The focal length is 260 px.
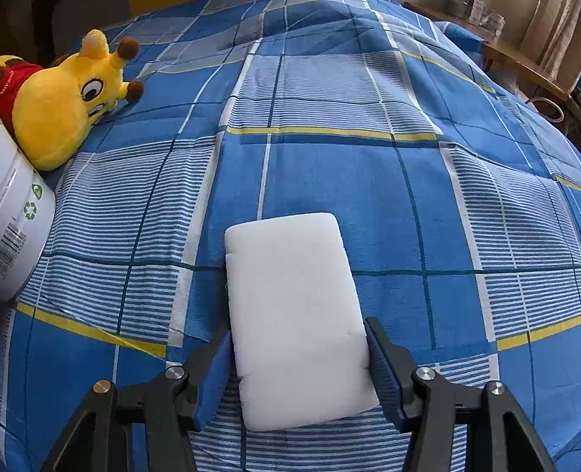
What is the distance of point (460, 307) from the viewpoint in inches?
4.65

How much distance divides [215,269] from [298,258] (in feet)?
0.15

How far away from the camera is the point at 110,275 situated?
13.1 centimetres

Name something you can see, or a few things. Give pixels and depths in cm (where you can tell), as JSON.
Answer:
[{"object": "yellow plush", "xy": [59, 106]}, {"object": "white sponge", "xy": [292, 309], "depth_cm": 10.4}]

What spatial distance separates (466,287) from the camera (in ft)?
0.41

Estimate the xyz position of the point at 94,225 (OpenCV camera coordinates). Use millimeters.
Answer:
(-141, -10, 148)

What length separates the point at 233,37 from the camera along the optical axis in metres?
0.31

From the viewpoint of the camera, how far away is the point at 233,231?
12.3 centimetres

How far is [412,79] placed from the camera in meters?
0.22

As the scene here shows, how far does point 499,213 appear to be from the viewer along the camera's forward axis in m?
0.15

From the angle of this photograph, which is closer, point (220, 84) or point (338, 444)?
point (338, 444)

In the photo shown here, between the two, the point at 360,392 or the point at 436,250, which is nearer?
the point at 360,392

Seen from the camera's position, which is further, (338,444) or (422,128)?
(422,128)

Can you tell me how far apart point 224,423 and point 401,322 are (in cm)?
9.9

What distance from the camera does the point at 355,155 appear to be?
0.17m

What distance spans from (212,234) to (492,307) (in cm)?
17.1

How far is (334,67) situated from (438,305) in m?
0.25

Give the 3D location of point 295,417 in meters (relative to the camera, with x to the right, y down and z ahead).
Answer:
(0.002, 0.072, 0.085)
